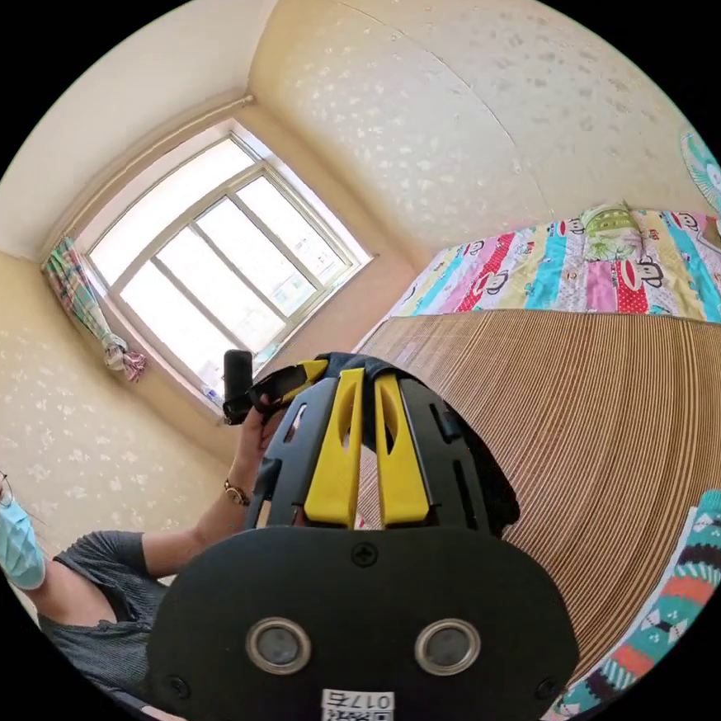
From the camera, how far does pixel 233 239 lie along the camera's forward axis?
5.387 ft

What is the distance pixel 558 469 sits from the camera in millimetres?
319

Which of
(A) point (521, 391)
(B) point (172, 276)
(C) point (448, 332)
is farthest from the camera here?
(B) point (172, 276)

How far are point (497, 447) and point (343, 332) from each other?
152.9 centimetres

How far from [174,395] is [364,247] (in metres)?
1.926

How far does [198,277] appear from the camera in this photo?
1.543 meters

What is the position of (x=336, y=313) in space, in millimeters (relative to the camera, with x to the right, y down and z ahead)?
(-186, -379, 1822)

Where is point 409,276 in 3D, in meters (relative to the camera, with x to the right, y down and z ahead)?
(0.454, -0.781, 2.060)

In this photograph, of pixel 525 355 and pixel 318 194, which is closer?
pixel 525 355

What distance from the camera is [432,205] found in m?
1.385

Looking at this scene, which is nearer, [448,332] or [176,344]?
[448,332]

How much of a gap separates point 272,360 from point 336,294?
71.7 cm

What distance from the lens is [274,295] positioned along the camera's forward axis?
182.6 centimetres

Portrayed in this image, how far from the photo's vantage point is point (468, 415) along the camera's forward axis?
56.2cm

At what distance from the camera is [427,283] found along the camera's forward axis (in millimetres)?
1398

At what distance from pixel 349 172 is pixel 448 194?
0.888 m

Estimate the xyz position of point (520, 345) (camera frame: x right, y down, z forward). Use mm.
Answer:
(474, -52, 595)

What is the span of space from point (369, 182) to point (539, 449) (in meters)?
2.023

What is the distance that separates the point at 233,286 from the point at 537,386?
200.7cm

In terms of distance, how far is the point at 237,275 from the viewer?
1.669 m

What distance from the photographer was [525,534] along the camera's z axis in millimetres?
277

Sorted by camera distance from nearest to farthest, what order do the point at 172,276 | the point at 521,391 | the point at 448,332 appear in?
the point at 521,391, the point at 448,332, the point at 172,276

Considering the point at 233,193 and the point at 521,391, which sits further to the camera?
the point at 233,193
